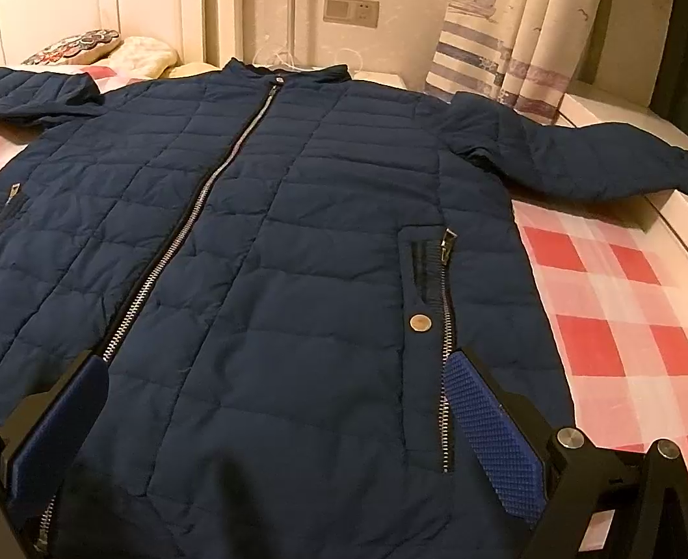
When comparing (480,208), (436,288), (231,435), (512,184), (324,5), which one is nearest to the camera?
(231,435)

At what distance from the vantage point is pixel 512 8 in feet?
2.267

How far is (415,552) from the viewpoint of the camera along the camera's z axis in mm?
122

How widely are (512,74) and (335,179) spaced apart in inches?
19.86

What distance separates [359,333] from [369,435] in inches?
2.01

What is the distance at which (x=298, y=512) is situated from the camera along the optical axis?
12.9 cm

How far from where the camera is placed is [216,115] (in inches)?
14.27

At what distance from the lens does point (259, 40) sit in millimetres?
1070

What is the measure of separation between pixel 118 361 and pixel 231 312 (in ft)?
0.193

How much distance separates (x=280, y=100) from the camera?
0.409m

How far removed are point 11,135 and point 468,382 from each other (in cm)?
51.3

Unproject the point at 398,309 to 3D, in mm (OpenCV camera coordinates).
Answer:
(28, 15, 201)

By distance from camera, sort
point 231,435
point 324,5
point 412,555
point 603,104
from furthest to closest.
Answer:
1. point 324,5
2. point 603,104
3. point 231,435
4. point 412,555

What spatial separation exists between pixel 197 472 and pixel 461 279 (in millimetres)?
166

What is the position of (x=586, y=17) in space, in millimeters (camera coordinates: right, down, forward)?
(411, -390, 447)

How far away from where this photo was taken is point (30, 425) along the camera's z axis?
0.062 meters

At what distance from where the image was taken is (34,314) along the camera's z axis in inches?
6.17

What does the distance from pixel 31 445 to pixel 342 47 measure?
50.51 inches

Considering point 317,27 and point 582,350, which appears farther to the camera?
point 317,27

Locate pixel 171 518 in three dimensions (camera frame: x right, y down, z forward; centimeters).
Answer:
(-5.8, 9.0, 11.8)

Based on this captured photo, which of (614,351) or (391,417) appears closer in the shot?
(391,417)

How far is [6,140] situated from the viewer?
0.321m

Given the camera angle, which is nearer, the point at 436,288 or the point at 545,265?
the point at 436,288
